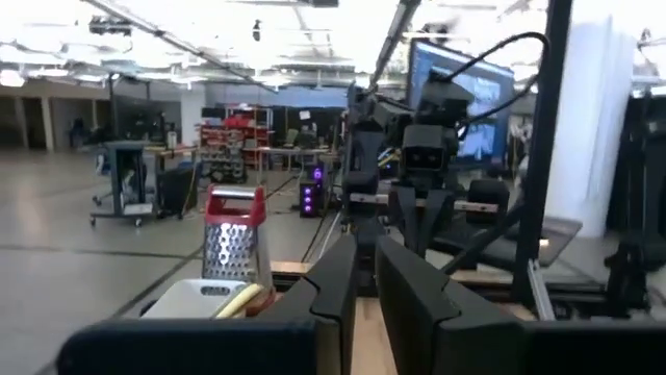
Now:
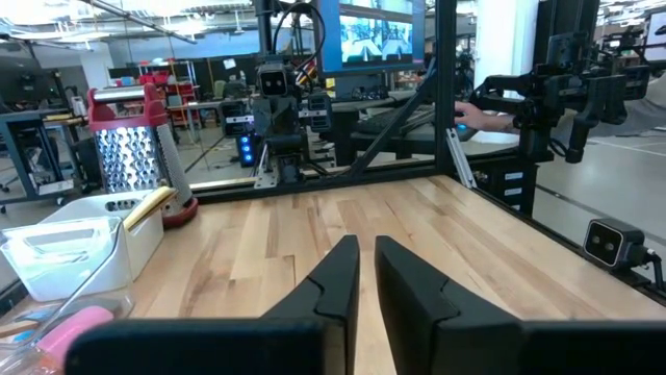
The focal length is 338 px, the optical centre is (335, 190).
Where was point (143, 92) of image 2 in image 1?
[253, 194]
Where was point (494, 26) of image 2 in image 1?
[576, 117]
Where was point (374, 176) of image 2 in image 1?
hidden
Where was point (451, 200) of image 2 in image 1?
hidden
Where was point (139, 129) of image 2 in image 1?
[243, 227]
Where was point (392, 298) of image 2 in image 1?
on the gripper
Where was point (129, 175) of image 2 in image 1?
[225, 262]
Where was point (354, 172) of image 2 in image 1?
hidden
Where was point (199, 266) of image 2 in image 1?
out of view
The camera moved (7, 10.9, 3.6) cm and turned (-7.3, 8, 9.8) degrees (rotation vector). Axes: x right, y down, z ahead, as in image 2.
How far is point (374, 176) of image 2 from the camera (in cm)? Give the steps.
Match in image 1: hidden, so can't triangulate
Depth ~ 60.2 cm
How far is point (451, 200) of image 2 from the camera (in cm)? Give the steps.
Match in image 1: hidden, so can't triangulate
Depth ~ 50.1 cm
